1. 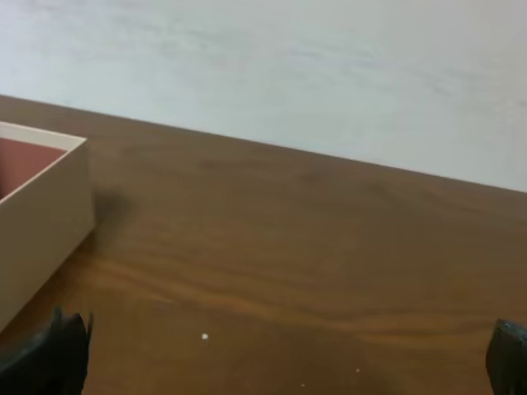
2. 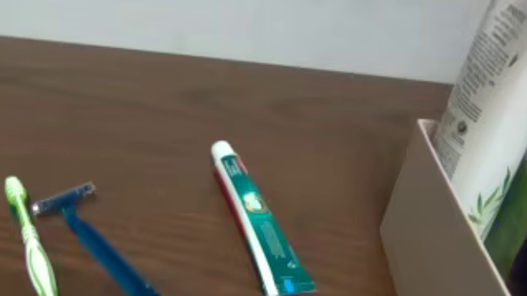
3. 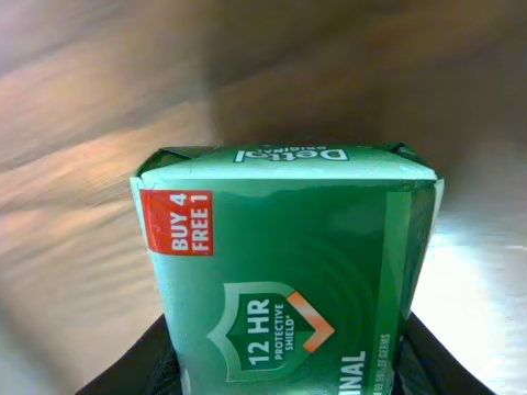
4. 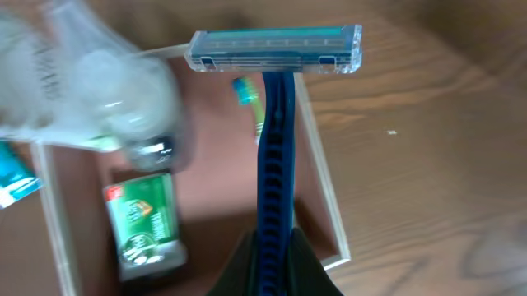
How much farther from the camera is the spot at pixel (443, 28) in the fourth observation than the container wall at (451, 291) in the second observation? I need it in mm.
81 mm.
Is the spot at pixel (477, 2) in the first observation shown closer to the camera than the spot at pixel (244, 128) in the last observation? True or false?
False.
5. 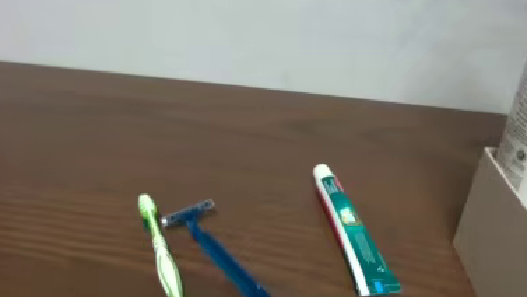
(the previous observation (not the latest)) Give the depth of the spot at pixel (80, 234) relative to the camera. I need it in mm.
Approximately 195 mm.
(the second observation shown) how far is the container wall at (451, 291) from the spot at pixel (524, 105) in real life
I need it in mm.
Approximately 98 mm.
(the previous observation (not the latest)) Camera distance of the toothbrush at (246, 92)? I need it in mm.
Approximately 287 mm.
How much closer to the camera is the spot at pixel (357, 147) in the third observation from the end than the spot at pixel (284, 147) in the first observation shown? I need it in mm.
537 mm.
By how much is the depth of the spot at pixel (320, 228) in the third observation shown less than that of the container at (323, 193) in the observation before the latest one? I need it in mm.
153 mm.
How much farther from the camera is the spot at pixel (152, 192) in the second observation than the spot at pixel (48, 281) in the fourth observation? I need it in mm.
145 mm.
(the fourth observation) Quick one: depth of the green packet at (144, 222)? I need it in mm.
Approximately 236 mm.
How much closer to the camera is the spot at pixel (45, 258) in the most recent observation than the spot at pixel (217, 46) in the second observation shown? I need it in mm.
271 mm.
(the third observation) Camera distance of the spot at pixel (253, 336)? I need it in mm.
Approximately 70 mm.
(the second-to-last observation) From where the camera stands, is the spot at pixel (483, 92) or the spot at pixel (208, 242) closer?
The spot at pixel (208, 242).
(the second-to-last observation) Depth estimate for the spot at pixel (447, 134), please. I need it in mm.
Approximately 336 mm.
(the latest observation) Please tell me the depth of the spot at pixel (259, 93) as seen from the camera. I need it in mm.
Approximately 611 mm.
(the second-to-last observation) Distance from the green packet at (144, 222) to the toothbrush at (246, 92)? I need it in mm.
Approximately 161 mm.
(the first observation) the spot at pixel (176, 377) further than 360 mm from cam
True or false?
False.
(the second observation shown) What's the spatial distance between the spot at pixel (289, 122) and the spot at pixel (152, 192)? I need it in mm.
Approximately 169 mm.
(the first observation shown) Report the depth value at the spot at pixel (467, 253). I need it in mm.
Approximately 427 mm.
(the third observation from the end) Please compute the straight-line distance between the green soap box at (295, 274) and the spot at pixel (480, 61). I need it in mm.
Approximately 60 mm.
